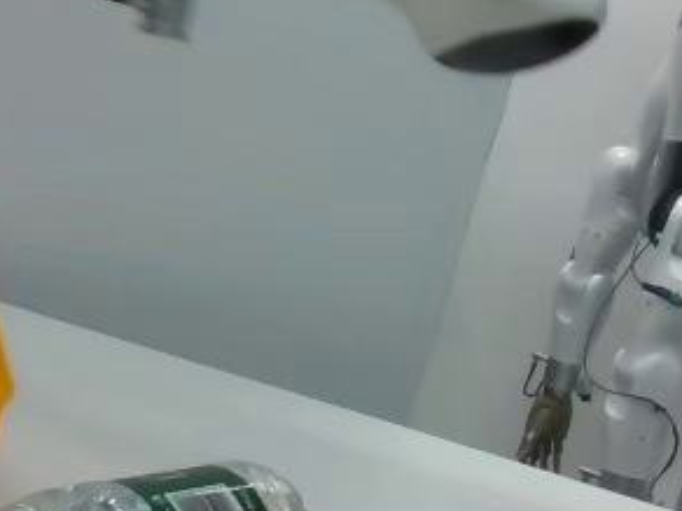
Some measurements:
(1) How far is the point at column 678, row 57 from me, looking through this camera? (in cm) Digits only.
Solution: 212
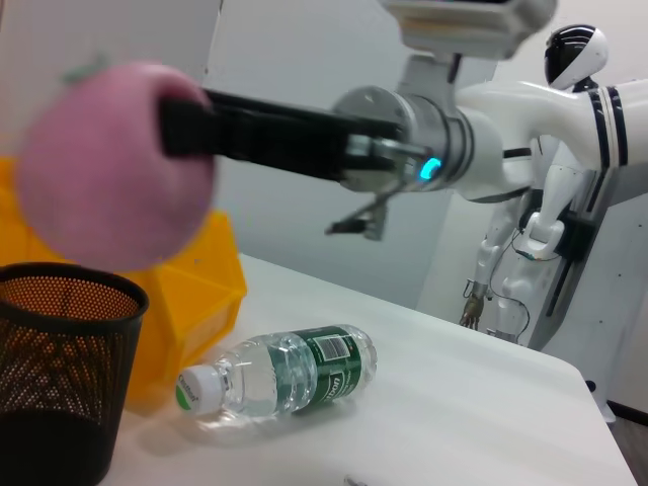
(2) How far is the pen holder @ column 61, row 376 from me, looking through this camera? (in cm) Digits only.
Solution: 31
